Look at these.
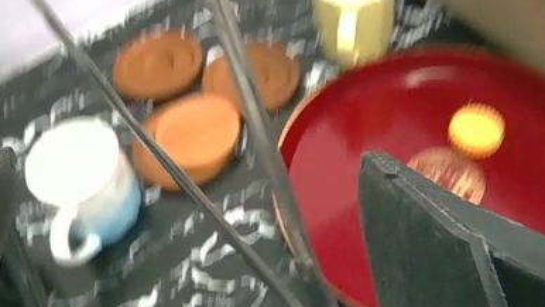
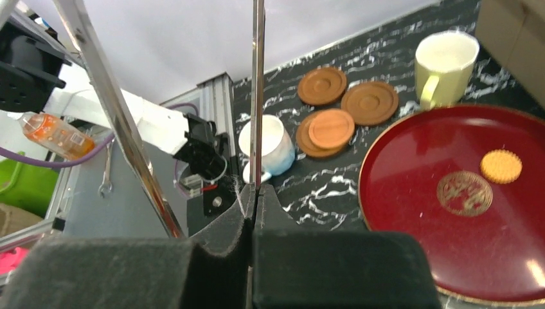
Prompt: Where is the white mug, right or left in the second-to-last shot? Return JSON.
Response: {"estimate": "left"}

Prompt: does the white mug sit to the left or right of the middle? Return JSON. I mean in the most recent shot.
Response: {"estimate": "right"}

